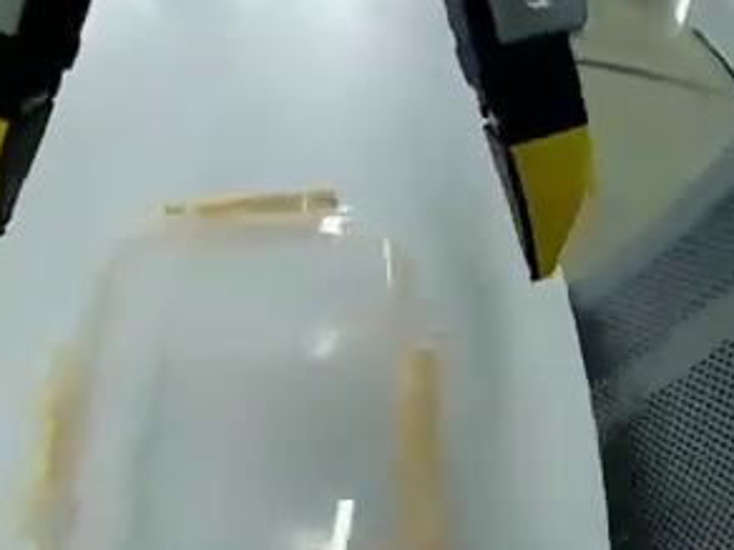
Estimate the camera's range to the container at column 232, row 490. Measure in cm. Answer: About 19.3 centimeters.
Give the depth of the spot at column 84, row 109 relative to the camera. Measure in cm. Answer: About 35.0 centimeters.
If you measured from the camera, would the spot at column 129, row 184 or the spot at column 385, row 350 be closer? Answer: The spot at column 385, row 350.
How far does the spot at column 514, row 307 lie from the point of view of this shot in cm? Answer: About 24.5 centimeters.
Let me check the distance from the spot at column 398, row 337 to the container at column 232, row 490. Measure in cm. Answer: About 9.7 centimeters.
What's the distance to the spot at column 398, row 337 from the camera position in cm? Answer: About 23.5 centimeters.
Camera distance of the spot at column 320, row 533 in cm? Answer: About 18.4 centimeters.
